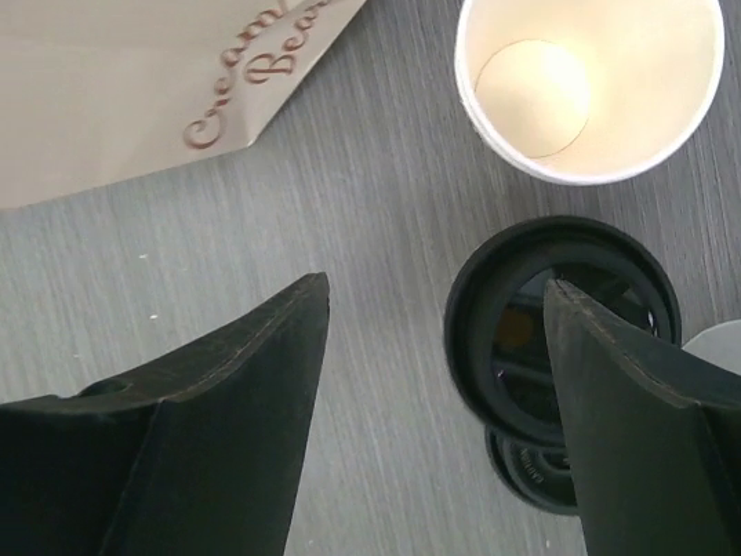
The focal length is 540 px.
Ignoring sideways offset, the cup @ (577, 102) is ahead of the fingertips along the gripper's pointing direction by 160 mm.
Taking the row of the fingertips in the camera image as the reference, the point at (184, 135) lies above it.
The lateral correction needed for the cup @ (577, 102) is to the right.
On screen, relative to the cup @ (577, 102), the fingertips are lower.
